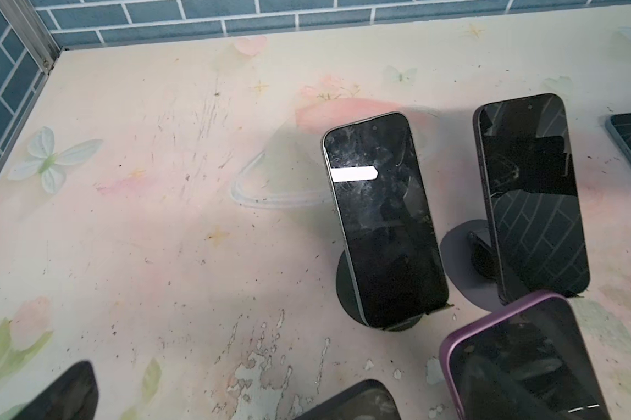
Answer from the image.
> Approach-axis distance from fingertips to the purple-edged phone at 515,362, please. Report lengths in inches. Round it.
roughly 2 inches
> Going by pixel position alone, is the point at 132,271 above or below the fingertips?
above
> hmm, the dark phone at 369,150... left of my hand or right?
right
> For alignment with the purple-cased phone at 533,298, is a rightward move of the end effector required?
yes
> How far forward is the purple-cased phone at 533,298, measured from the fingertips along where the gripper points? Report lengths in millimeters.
roughly 74 millimeters
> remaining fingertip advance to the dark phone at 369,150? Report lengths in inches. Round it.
roughly 8 inches
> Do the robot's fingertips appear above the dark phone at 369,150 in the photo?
no
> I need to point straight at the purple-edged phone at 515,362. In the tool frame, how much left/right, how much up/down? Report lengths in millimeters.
right 119 millimeters, down 75 millimeters
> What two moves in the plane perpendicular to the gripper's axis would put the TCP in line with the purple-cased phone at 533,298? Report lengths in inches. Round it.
right 5 inches, down 2 inches
